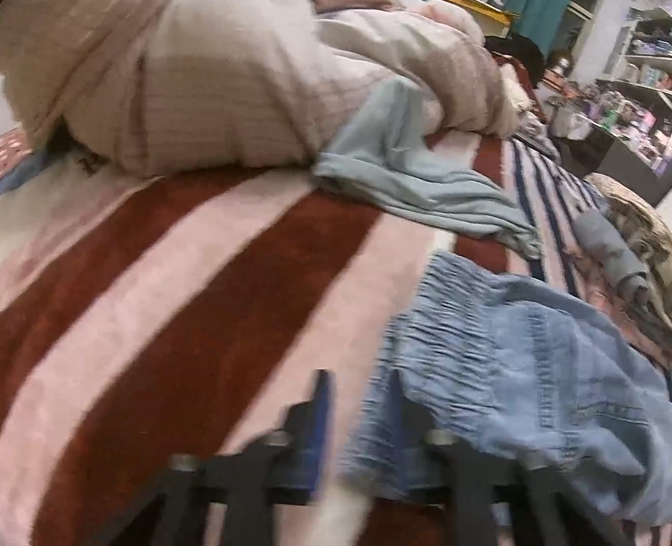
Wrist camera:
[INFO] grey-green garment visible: Yes
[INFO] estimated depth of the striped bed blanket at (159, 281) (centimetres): 18.5
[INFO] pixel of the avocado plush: Not visible
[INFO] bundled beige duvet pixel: (209, 74)
